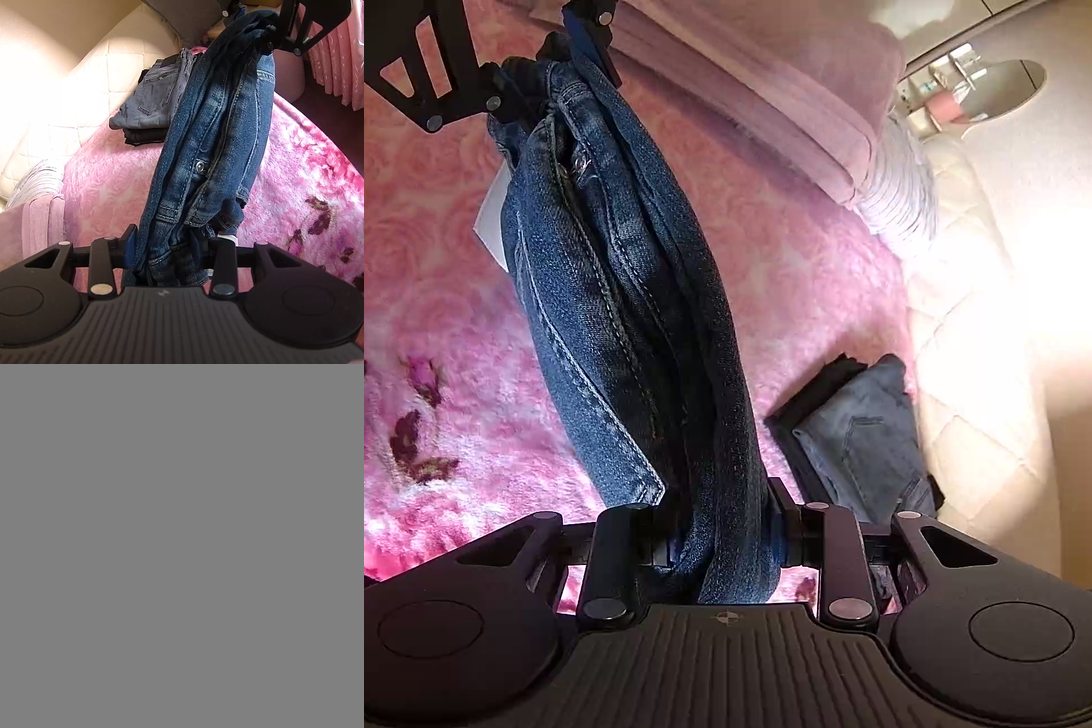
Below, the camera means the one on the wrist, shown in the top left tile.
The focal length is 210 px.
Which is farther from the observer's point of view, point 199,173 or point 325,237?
point 325,237

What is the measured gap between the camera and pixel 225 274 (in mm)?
72

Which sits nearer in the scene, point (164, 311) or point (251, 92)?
point (164, 311)

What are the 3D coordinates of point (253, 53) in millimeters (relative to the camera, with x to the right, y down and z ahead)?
(46, -79, 106)

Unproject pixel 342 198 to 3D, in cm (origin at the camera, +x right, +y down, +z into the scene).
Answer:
(29.5, 2.8, 29.6)

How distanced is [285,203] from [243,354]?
37.2 cm

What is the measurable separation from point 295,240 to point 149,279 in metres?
0.308

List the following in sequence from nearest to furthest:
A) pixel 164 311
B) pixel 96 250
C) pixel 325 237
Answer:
pixel 164 311
pixel 96 250
pixel 325 237

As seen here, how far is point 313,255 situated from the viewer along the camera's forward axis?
0.969 ft

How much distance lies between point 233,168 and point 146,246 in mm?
71

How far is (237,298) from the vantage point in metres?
0.061

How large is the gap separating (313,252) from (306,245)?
0.070 feet

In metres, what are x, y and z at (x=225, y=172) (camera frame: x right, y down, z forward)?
(0.025, -0.006, 0.117)

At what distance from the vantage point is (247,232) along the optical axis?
1.261ft

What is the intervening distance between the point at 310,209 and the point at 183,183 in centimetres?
32.0

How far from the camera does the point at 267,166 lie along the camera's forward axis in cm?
39.6

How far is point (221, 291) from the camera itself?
62mm

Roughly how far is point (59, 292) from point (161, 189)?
0.079 meters

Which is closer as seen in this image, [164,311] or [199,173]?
[164,311]

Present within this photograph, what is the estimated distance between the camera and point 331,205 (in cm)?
30.6

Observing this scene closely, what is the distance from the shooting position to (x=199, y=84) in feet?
0.363

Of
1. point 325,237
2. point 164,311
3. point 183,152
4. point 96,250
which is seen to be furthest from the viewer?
point 325,237

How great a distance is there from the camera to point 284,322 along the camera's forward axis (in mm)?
45
